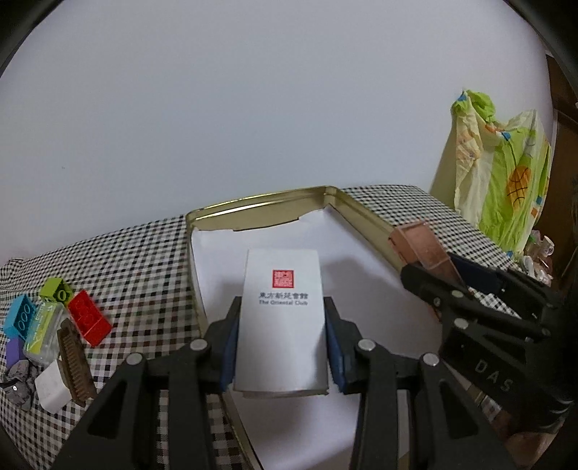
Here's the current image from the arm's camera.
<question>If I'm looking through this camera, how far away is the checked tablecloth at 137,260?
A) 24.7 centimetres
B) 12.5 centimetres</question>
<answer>A)</answer>
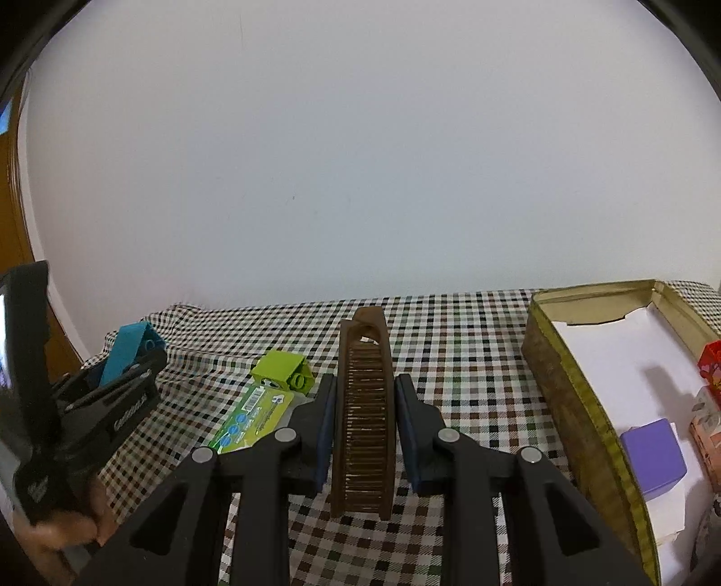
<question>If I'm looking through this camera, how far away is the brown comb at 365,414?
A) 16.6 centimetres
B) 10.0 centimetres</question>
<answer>B)</answer>
